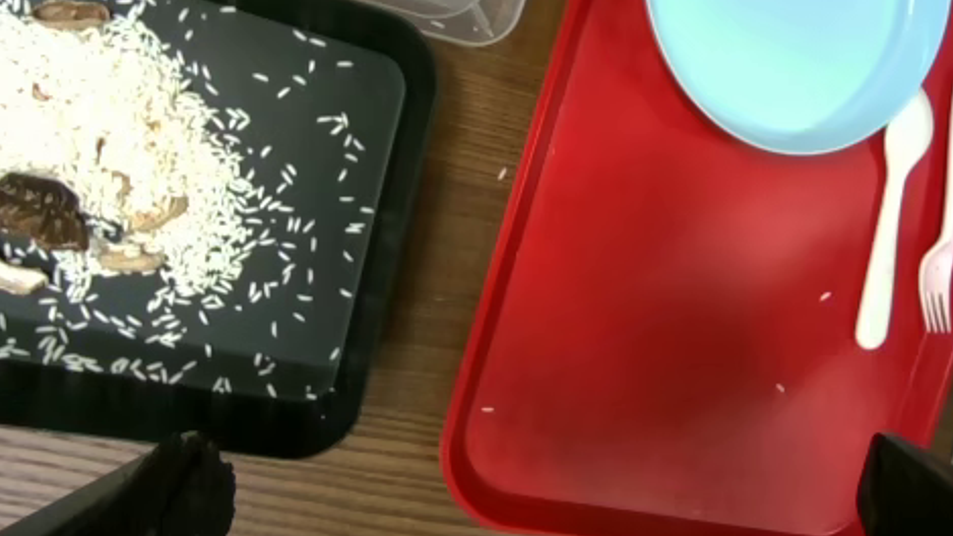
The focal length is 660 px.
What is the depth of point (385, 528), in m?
0.326
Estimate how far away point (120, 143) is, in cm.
26.3
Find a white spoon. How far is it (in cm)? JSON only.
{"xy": [907, 139], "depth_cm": 37.6}
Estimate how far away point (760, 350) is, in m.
0.374
